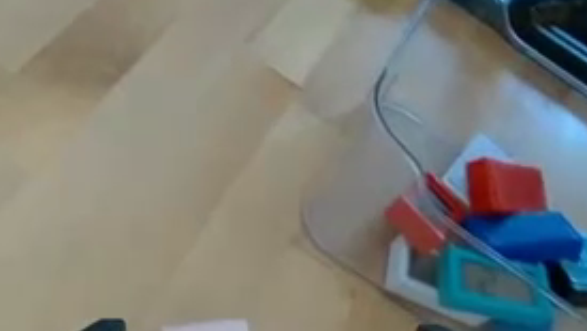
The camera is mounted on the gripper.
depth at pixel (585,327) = 468 mm
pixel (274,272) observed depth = 389 mm
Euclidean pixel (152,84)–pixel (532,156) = 293 mm
